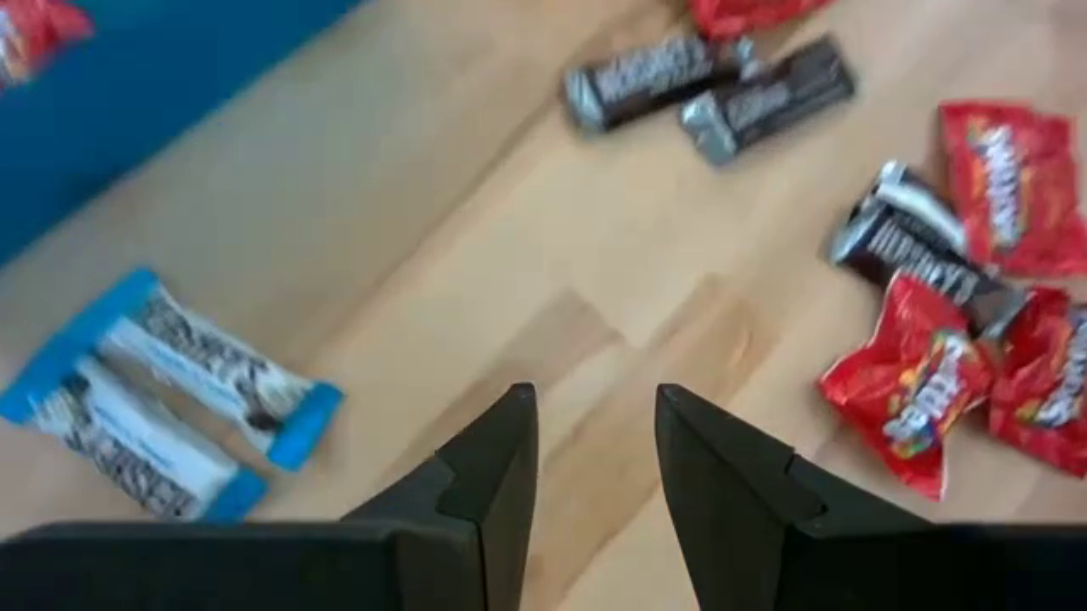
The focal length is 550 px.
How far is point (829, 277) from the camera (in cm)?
24.6
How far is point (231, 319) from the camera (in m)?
0.214
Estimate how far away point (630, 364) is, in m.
0.231
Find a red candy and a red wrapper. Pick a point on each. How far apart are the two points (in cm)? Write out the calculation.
Red candy: at (1036, 404), depth ≈ 24.0 cm
Red wrapper: at (1009, 145), depth ≈ 25.7 cm
Gap across the image ≈ 12.0 cm
Depth gap = 25.7 − 24.0 = 1.7 cm
Total distance = √(gap across the image² + depth gap²) = √(12.0² + 1.7²) = 12.1 cm
